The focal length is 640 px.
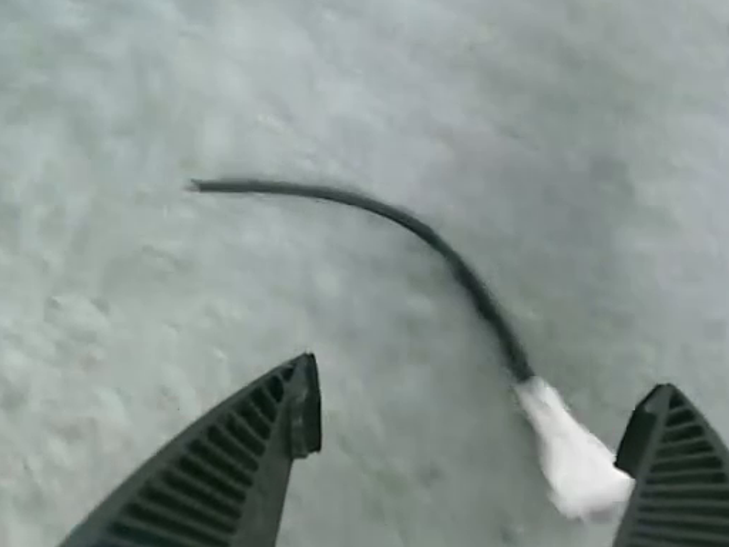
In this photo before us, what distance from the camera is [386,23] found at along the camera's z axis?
19.1 cm

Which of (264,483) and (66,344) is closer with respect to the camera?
(264,483)

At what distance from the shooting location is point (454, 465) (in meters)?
0.199

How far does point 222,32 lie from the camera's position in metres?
0.181

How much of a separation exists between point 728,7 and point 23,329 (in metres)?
0.240

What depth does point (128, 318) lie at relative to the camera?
0.586ft

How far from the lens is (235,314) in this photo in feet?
0.604

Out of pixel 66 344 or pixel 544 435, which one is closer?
pixel 66 344

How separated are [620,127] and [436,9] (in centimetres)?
7.0

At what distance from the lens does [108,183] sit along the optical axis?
17.6cm

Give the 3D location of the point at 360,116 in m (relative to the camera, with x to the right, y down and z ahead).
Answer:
(-0.001, -0.046, 0.190)

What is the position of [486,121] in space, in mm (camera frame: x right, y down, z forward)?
(38, -47, 197)

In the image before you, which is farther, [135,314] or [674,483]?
[135,314]

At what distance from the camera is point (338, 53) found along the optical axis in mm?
188

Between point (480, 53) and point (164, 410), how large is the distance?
0.462 feet

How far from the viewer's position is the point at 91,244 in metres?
0.176

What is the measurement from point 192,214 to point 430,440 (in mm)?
98
